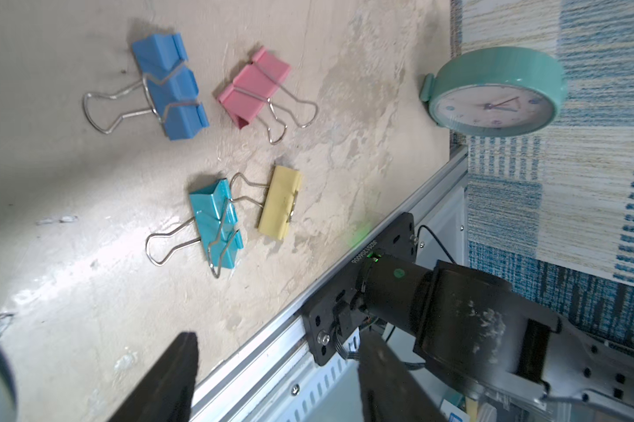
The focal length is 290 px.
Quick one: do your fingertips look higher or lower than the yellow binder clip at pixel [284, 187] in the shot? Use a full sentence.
The fingertips are lower in the shot.

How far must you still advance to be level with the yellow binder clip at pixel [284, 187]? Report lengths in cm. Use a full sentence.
Looking down the gripper's axis, the fingertips are behind the yellow binder clip at pixel [284, 187] by 12.8 centimeters.

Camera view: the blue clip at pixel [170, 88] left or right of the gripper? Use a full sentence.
To line up with the blue clip at pixel [170, 88], the gripper must shift left.

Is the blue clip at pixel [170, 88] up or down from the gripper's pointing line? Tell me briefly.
It's up in the gripper's frame.

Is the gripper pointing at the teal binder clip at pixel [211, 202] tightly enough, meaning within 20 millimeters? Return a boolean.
False

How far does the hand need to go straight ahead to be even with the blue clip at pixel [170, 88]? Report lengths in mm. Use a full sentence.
The forward distance from the fingertips along the tool axis to the blue clip at pixel [170, 88] is 94 millimeters.

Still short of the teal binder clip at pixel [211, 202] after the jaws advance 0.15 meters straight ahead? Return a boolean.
False

